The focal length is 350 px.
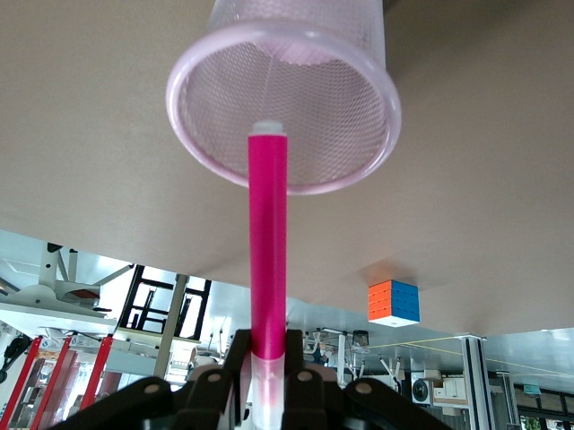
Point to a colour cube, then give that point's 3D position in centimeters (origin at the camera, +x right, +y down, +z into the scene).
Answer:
(393,303), at (15.9, 13.0, 53.3)

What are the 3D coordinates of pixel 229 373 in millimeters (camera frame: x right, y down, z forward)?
(-21, 54, 121)

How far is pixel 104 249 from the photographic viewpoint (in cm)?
54.9

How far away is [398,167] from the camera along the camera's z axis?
0.296 meters

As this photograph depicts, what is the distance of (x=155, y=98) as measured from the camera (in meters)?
0.249

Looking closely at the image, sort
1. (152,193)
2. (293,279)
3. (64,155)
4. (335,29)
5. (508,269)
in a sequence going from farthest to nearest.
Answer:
1. (293,279)
2. (508,269)
3. (152,193)
4. (64,155)
5. (335,29)

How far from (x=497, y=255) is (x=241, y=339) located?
1.326 ft

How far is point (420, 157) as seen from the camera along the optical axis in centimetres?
28.2

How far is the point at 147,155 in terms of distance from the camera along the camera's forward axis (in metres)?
0.312

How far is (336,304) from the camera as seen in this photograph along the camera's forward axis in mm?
722

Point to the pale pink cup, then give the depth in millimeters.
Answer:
(295, 107), 190 millimeters

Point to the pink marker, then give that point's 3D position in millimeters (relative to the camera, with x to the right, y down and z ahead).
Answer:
(266, 251), at (-8, 12, 125)

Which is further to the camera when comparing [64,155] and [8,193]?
[8,193]

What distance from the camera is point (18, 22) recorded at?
0.674 ft

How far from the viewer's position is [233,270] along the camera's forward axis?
58.3cm

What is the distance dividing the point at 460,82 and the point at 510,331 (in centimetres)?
80.4

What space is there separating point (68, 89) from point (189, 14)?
121mm

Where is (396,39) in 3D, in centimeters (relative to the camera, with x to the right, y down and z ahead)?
(6.0, -10.1, 19.3)

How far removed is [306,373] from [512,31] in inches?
7.90

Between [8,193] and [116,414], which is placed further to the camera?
[8,193]
